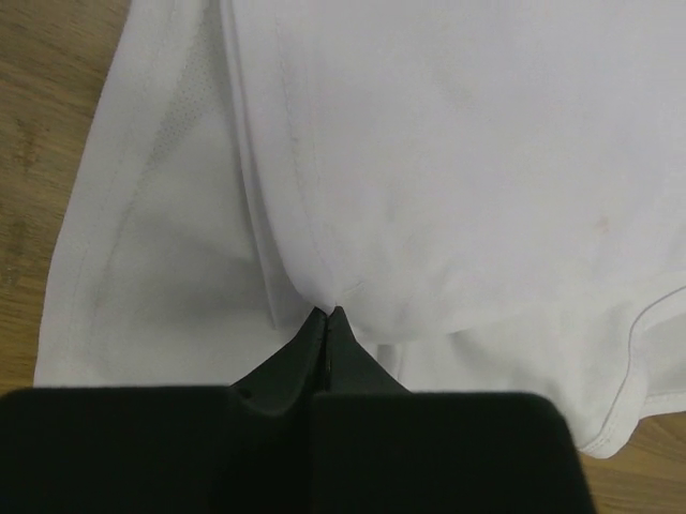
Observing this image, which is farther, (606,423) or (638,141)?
(606,423)

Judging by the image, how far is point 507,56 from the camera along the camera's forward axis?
0.142 m

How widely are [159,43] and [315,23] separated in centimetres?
4.4

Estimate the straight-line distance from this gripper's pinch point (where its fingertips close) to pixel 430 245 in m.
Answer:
0.047

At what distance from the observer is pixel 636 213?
0.184 metres

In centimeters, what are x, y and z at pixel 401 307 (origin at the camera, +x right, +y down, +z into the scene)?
(2.2, 1.8, 16.5)

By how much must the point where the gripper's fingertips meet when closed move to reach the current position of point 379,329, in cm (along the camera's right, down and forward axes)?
(2.0, 0.8, 1.8)

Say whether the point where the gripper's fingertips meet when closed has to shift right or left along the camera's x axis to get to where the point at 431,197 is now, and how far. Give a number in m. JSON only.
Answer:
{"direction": "right", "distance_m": 0.038}

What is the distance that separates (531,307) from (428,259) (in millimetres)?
60

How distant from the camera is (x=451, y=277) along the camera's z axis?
0.167 m

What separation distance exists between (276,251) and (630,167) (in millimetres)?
151

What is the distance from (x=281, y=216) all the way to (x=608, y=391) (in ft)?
0.607

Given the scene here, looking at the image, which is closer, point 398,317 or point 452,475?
point 452,475

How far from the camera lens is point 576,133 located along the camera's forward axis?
0.527ft

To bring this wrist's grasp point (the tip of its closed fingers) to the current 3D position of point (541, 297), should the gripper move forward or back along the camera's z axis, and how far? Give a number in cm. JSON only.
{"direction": "forward", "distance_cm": 3.7}

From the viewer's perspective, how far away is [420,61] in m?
0.135

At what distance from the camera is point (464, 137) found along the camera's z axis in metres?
0.149

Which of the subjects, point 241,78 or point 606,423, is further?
point 606,423

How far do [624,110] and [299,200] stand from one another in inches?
5.23

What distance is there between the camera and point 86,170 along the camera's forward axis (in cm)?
12.1

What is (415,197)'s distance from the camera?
152 mm

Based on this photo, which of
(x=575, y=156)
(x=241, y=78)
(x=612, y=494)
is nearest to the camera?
(x=241, y=78)

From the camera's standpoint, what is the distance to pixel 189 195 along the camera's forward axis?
0.132m

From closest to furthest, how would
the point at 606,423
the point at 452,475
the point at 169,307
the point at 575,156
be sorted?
the point at 452,475 → the point at 169,307 → the point at 575,156 → the point at 606,423

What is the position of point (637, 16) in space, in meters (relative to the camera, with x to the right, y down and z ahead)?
(0.105, -0.088, 0.150)

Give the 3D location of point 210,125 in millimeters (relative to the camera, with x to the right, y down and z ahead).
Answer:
(-41, -41, 126)

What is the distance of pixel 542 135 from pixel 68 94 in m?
0.156
